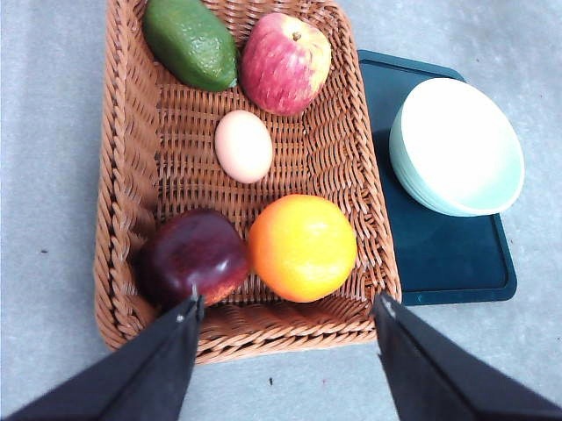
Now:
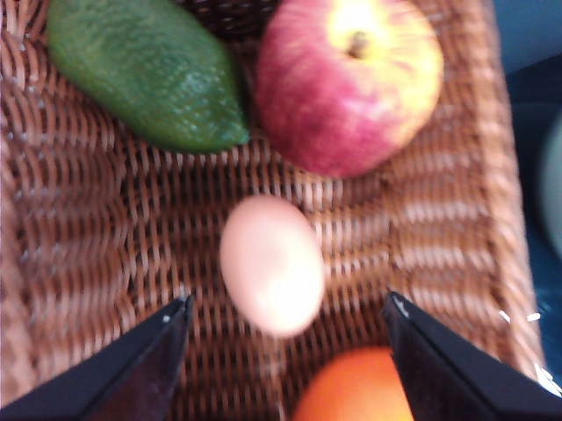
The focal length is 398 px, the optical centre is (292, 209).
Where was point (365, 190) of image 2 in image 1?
[294, 135]
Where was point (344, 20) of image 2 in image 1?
[290, 26]
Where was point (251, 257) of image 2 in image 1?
[236, 130]
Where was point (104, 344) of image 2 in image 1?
[144, 168]
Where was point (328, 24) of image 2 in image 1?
[283, 25]
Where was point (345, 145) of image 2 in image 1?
[288, 77]
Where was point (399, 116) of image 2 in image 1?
[313, 67]
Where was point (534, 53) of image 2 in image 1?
[383, 92]
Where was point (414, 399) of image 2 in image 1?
on the gripper
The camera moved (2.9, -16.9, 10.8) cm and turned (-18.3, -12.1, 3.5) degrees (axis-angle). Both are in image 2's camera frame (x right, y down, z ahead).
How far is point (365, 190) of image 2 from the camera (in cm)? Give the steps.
In image 1: (294, 135)
Lens distortion: small
Corrected for the turn = (294, 135) rotated by (18.3, 12.1, -3.5) degrees = (376, -17)
Shift in y = -17 - 190 = -207 px
Pixels from centre = -17 - 209 = -226 px
Depth = (focal length * move down - pixels from centre * move ahead) / shift = (398 * (-16.9) - (-226) * 10.8) / (-207) = (-6726.2 - (-2440.8)) / (-207) = -4285.4 / (-207) = 20.7 cm
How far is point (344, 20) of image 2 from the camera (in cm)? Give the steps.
In image 1: (290, 26)
Lens distortion: small
Corrected for the turn = (290, 26) rotated by (18.3, 12.1, -3.5) degrees = (367, -171)
Shift in y = -171 - 20 = -191 px
Pixels from centre = -171 - 209 = -380 px
Depth = (focal length * move down - pixels from centre * move ahead) / shift = (398 * (-16.9) - (-380) * 10.8) / (-191) = (-6726.2 - (-4104)) / (-191) = -2622.2 / (-191) = 13.7 cm
